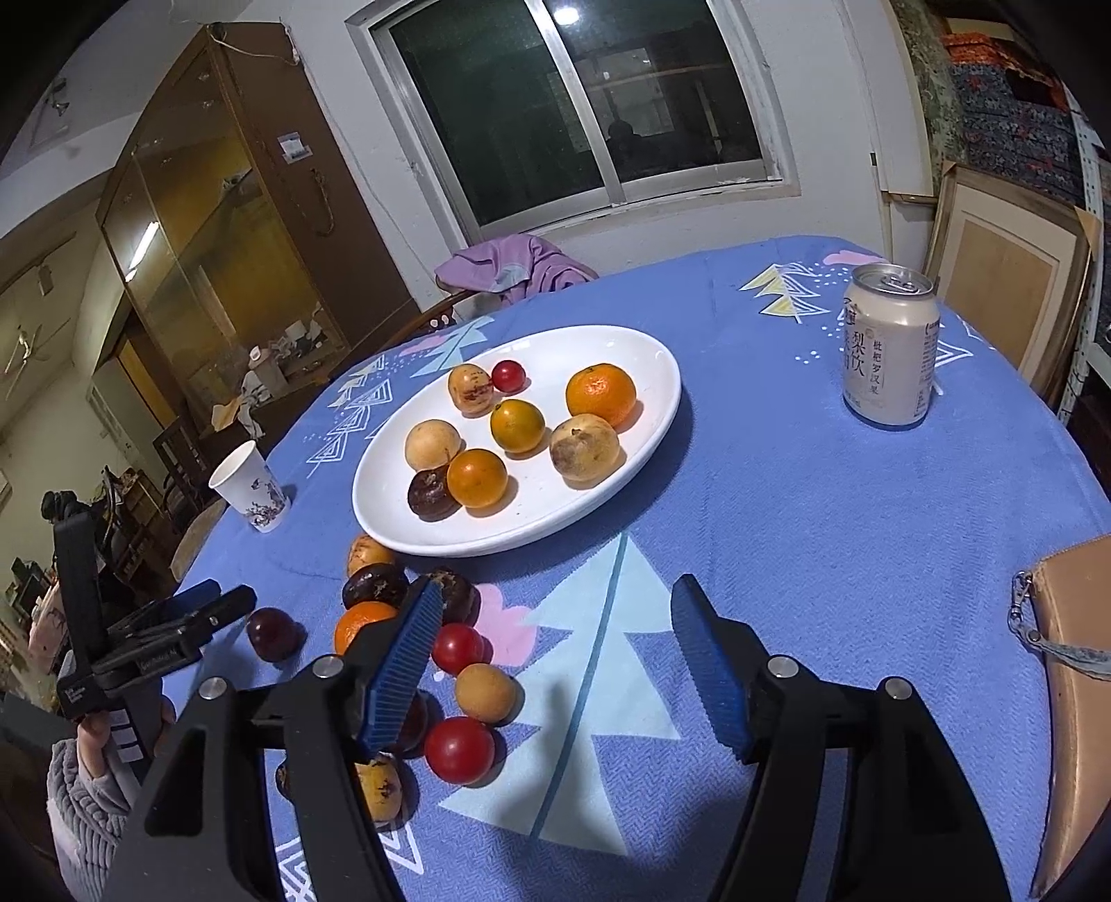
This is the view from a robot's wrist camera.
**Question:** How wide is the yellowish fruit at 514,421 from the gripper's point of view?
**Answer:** 38 millimetres

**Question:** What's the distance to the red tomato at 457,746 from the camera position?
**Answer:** 146 millimetres

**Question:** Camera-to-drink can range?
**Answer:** 167 millimetres

